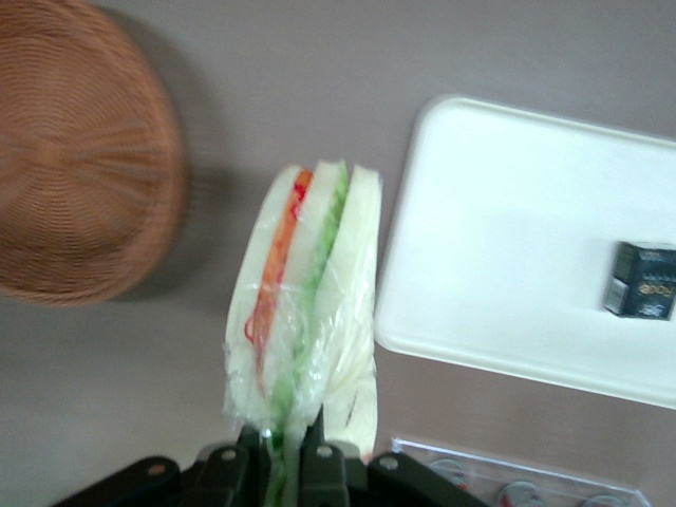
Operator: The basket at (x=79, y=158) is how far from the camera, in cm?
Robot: 41 cm
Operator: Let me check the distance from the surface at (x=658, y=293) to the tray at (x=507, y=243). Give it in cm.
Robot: 14 cm
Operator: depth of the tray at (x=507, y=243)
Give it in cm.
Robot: 41 cm
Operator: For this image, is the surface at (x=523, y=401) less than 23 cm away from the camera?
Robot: No
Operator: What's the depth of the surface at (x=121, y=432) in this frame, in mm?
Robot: 520 mm
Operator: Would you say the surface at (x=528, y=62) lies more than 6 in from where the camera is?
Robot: Yes
